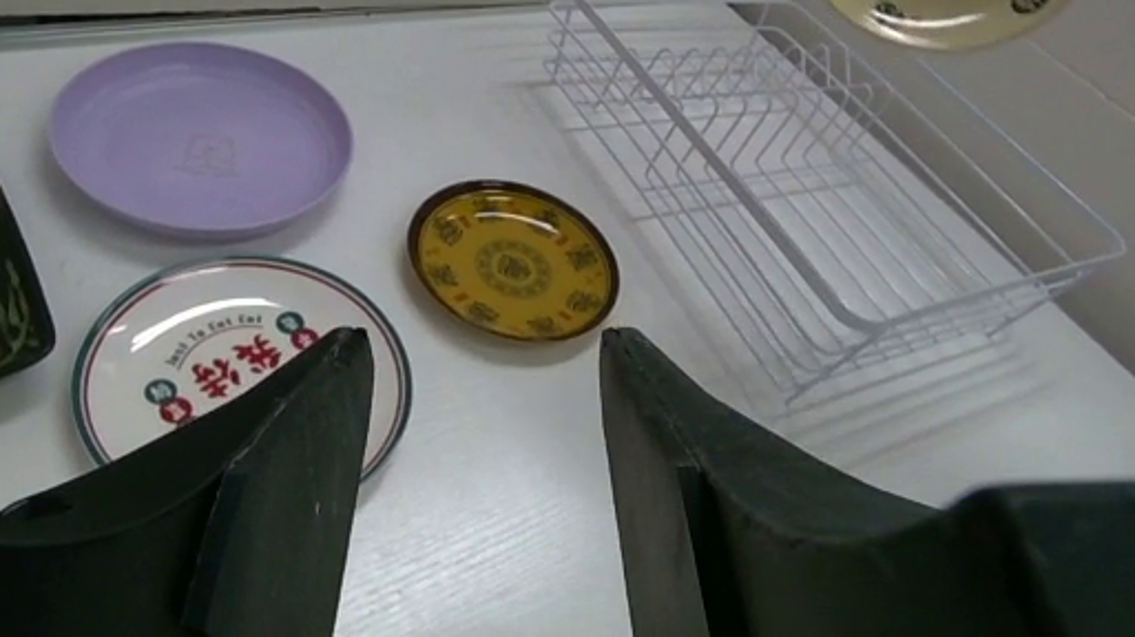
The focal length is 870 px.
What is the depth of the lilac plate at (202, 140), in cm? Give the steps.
Actual size ~ 19.6 cm
Opposite edges: (49, 140), (350, 140)
Apparent size = 350 - 49 = 301 px
Depth = focal length * actual size / apparent size = 870 * 19.6 / 301 = 56.7 cm
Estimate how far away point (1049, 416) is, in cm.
65.4
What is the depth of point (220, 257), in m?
0.537
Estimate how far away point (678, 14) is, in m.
0.957
